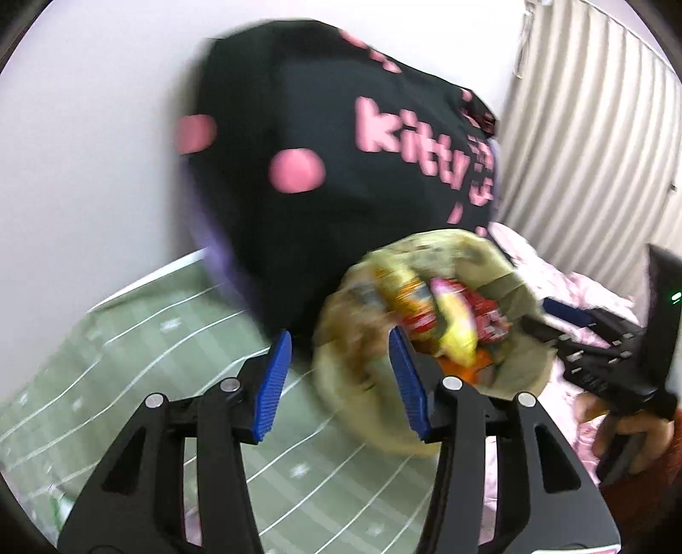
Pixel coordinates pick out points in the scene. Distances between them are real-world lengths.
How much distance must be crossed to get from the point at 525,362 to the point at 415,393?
8.67 inches

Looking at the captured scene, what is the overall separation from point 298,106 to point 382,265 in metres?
0.16

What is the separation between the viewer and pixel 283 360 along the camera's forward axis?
9.7 centimetres

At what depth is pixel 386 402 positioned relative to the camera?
0.21 m

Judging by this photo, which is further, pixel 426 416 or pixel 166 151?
pixel 166 151

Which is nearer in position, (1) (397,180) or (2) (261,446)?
(2) (261,446)

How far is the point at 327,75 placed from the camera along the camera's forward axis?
19.9 centimetres

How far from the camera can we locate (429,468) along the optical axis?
0.21 meters

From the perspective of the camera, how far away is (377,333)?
0.20 metres

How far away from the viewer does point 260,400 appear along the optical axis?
6.9 centimetres

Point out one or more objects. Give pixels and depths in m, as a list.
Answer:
- green checked sheet [149, 341]: 0.206 m
- yellow-green trash bag [507, 272]: 0.274 m
- black pillow [341, 128]: 0.217 m

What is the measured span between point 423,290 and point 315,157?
0.502 feet

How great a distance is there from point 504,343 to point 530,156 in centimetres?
181.0

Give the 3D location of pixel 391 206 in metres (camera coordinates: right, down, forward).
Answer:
(0.057, -0.074, 0.277)

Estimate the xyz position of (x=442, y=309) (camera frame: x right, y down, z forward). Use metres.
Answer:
(0.097, 0.034, 0.231)

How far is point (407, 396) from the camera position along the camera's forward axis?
8.0cm

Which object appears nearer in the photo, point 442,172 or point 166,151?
point 166,151

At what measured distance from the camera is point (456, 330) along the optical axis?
8.56 inches
